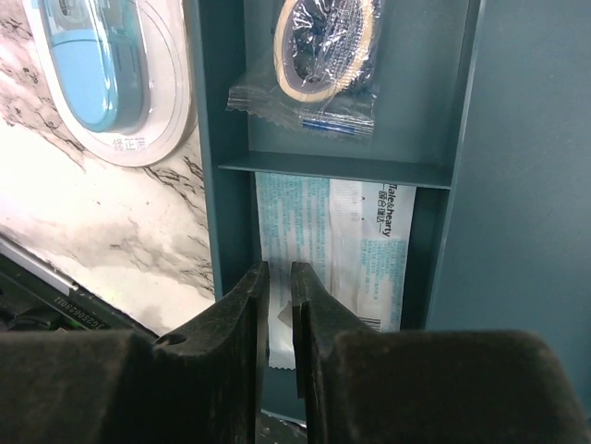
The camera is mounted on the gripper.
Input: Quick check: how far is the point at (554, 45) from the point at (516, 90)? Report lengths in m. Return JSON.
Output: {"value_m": 0.014}
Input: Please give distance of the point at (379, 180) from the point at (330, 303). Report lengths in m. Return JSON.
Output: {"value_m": 0.041}
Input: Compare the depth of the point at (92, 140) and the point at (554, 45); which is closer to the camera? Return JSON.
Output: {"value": "point at (554, 45)"}
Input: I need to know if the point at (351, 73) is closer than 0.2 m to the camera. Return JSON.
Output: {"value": true}
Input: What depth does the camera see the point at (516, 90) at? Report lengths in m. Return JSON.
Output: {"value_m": 0.109}
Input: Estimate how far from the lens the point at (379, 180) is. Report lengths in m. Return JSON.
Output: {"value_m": 0.111}
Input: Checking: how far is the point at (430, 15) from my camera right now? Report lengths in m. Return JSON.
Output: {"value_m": 0.109}
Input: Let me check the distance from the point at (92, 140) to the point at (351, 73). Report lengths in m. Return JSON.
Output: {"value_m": 0.119}
